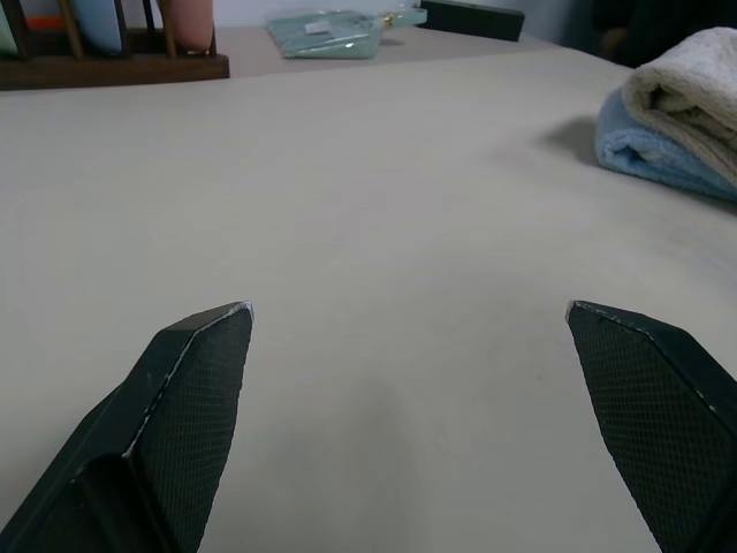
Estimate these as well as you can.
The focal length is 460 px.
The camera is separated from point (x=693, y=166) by 339 mm.
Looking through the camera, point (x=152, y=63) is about 399 mm away.
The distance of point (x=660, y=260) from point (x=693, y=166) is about 134 mm.
